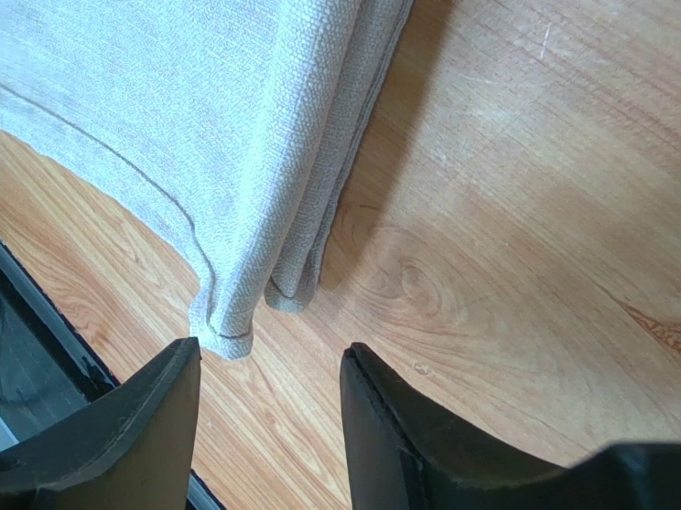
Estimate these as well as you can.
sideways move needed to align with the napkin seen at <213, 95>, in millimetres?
Estimate: 17 mm left.

